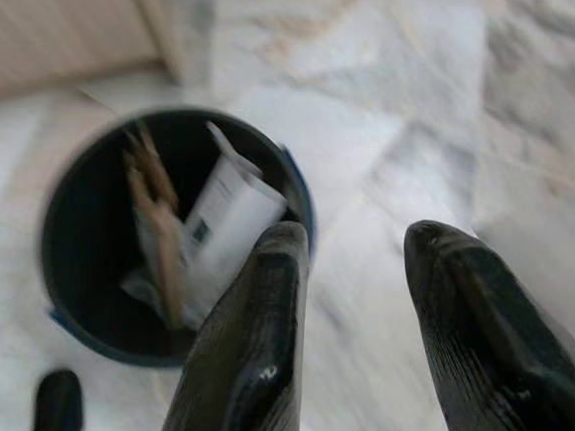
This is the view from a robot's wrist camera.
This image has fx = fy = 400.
Please compare the spot at x=325, y=81 and the bin near x=58, y=280 and say which is nearer to the camera.
(A) the spot at x=325, y=81
(B) the bin near x=58, y=280
B
Checking: how far is the spot at x=237, y=177 from my camera right now?
(A) 29.6 centimeters
(B) 52.1 centimeters
(C) 9.6 centimeters
(D) 16.9 centimeters
B
distance from camera to the spot at x=28, y=12?
(A) 254.8 centimeters
(B) 122.5 centimeters
(C) 58.9 centimeters
(D) 28.3 centimeters
C
What's the spatial distance between the bin near x=58, y=280 and the spot at x=326, y=71?
(A) 8.5 centimeters
(B) 63.6 centimeters
(C) 32.6 centimeters
(D) 16.7 centimeters
B
Which is farther from the spot the photo was taken from, the spot at x=371, y=406 or the spot at x=326, y=71?
(A) the spot at x=326, y=71
(B) the spot at x=371, y=406
A
Find the distance between the spot at x=359, y=264 and the camera.
(A) 71.3 centimeters
(B) 267.8 centimeters
(C) 138.2 centimeters
A
Is the camera more than 90 centimeters away from the spot at x=19, y=360?
(A) No
(B) Yes
A
